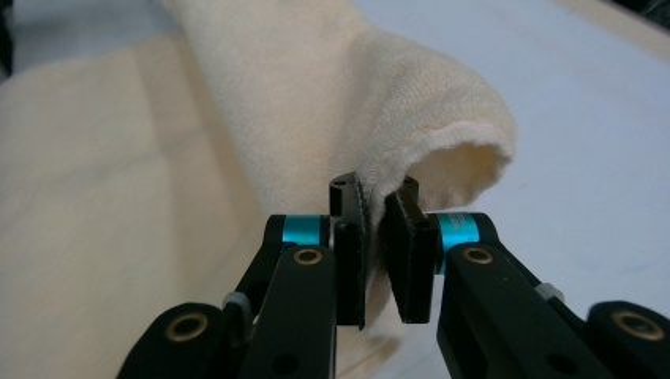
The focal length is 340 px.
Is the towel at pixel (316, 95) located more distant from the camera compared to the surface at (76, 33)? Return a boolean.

false

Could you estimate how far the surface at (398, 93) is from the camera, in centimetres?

That's 13.4cm.

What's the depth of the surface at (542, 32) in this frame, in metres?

It's roughly 0.316m from the lens.

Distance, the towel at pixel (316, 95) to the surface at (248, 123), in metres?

Roughly 0.039m.

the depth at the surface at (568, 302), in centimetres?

Depth: 18.3cm.

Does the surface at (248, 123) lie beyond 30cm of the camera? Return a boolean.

false

